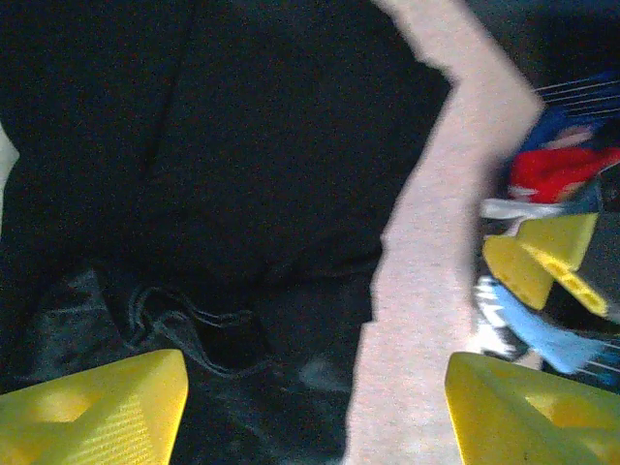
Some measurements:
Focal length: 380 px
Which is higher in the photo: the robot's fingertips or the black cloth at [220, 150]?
the black cloth at [220, 150]
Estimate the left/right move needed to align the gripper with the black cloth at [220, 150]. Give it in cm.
6.6 left
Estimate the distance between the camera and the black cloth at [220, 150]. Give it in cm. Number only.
25.6
